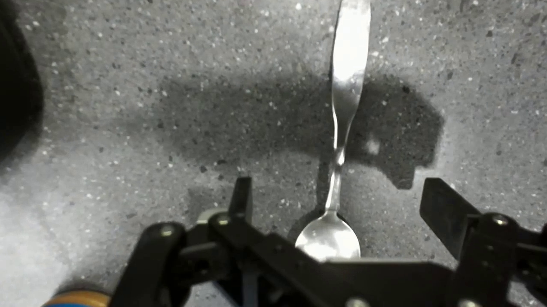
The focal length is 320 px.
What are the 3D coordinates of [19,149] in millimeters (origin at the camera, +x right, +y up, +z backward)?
(-143, 2, -180)

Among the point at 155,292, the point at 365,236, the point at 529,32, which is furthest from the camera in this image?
the point at 365,236

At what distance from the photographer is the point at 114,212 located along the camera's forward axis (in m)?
0.192

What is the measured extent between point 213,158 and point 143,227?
6.6cm

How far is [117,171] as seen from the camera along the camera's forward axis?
182mm

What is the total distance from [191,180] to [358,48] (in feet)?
0.373

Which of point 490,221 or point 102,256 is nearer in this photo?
point 490,221

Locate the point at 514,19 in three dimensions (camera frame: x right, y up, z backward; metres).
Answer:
(0.110, 0.061, -0.143)

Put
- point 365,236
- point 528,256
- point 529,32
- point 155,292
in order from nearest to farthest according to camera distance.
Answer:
point 155,292 → point 528,256 → point 529,32 → point 365,236

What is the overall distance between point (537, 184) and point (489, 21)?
9.3 centimetres

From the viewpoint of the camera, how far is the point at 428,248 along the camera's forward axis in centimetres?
18.8

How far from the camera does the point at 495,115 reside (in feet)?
0.519

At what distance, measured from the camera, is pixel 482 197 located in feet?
0.572

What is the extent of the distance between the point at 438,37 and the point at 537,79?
0.177ft

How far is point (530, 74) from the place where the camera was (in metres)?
0.150

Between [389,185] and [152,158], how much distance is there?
0.437 feet

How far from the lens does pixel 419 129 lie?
0.163 meters

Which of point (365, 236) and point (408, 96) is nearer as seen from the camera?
point (408, 96)

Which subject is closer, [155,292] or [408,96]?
[155,292]

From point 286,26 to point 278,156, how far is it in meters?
0.066

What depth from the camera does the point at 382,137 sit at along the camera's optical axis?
16.5 cm

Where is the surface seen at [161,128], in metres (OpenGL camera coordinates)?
(-0.061, 0.013, -0.171)

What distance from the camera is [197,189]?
0.183 m
